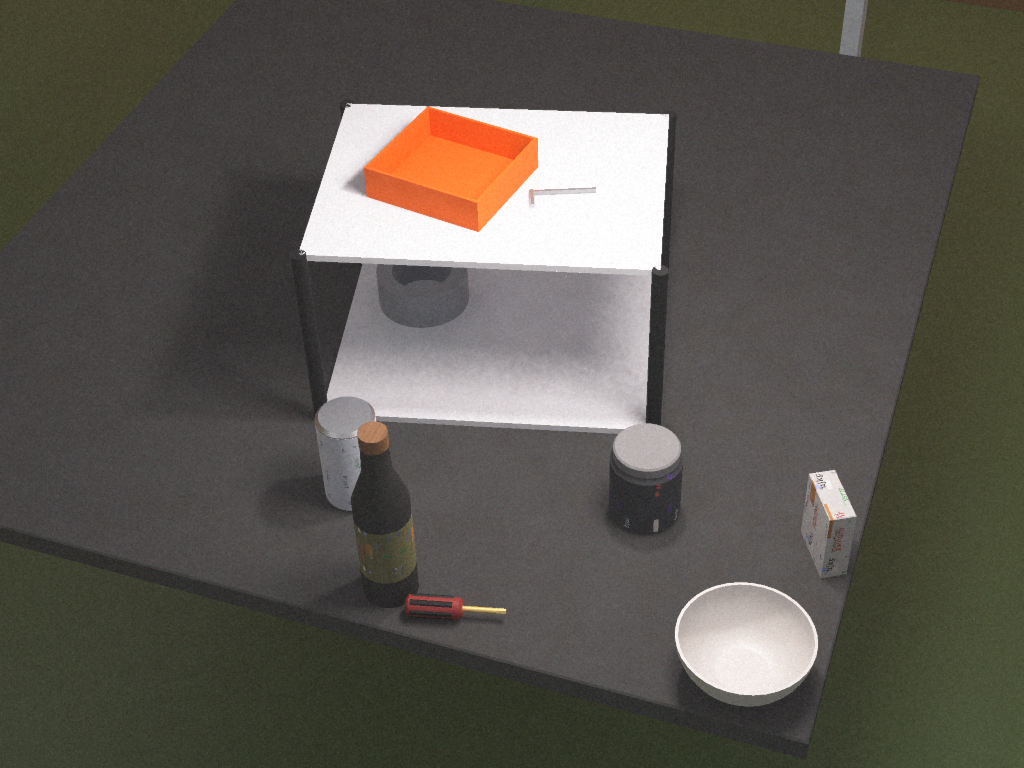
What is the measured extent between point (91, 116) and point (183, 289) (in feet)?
5.423

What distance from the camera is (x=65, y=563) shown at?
2618 mm

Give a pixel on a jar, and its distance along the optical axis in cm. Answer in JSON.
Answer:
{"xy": [645, 478], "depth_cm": 170.1}

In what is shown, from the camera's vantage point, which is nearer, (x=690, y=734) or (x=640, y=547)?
(x=640, y=547)

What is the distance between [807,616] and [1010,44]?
2.499 metres

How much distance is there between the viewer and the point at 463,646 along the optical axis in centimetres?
165.4

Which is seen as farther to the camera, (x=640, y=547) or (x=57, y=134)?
(x=57, y=134)

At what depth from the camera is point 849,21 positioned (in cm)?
308.9

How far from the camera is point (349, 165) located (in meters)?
1.863

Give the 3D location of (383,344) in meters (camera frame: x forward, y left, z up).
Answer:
(1.992, 0.160, 0.049)

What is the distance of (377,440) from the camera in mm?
1550

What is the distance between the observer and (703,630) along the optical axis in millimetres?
1634

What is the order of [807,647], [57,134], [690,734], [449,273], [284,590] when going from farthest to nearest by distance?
[57,134], [690,734], [449,273], [284,590], [807,647]

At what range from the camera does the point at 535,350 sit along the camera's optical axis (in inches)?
77.80

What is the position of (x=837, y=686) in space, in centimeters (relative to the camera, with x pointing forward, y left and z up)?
(239.7, -48.7, -45.3)

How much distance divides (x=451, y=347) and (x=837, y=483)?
0.536m

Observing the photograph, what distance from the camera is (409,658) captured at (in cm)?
245.7

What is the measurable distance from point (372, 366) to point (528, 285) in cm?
24.4
